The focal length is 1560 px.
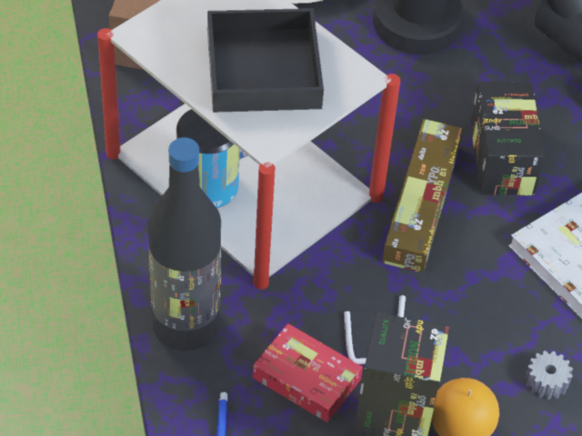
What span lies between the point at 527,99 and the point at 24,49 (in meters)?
1.408

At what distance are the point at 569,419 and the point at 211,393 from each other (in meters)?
0.393

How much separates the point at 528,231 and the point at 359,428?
1.245ft

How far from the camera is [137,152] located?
1.912 metres

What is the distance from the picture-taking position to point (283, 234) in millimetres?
1844

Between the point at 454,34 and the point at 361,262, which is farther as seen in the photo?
the point at 454,34

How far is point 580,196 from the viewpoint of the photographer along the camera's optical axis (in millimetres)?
1880

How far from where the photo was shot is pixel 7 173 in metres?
2.848

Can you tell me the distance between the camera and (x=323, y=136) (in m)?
1.949

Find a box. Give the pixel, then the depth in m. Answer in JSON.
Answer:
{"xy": [422, 196], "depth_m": 1.849}

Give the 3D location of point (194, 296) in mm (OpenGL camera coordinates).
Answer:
(-103, -84, -1663)

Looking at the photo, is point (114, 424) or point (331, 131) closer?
point (331, 131)

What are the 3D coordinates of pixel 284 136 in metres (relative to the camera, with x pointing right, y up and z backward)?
(-0.007, 0.087, -1.672)

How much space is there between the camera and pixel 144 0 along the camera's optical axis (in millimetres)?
1959

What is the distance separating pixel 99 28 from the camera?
80.61 inches

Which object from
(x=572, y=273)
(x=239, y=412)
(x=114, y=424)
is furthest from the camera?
(x=114, y=424)

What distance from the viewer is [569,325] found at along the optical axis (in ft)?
5.868

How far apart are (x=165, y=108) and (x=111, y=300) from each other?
78.6cm
